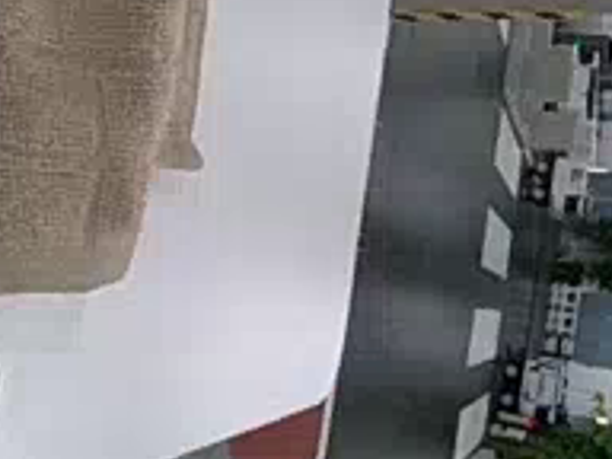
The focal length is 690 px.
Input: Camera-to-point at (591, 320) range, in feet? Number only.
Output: 43.7
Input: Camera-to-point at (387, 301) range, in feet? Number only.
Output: 12.3
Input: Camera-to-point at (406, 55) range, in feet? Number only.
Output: 11.8
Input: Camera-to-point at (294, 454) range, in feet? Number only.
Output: 9.3
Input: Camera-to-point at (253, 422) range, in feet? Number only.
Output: 1.4
